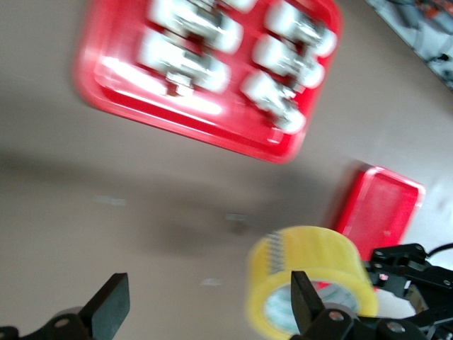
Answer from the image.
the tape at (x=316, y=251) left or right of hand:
right
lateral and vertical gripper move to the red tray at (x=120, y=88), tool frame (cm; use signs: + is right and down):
-12, -15
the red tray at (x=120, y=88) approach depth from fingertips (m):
0.19
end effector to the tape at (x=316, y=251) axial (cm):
9
